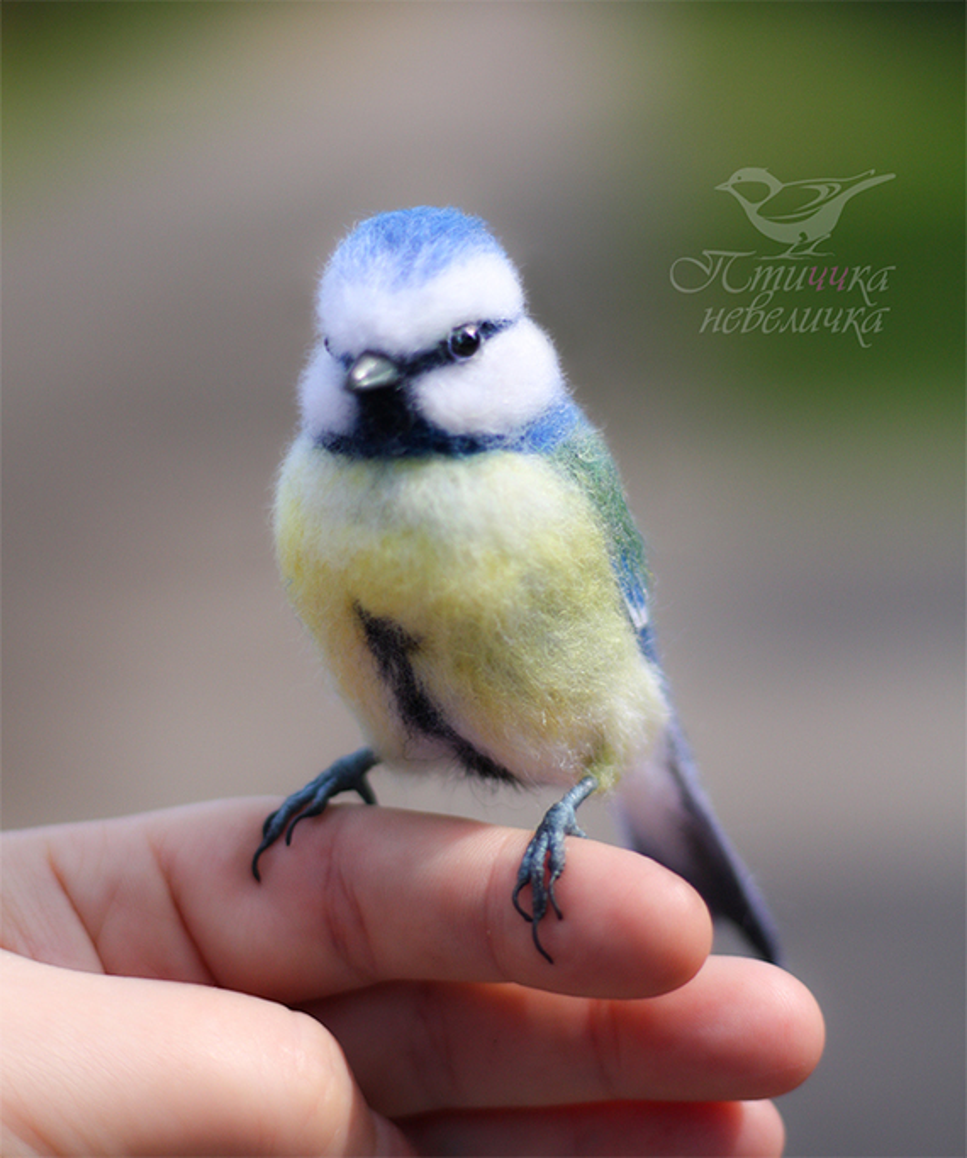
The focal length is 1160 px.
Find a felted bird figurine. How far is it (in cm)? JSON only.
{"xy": [482, 563], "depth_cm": 10.3}
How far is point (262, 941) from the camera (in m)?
0.136
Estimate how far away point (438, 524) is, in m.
0.102
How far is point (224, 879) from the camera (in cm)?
13.7
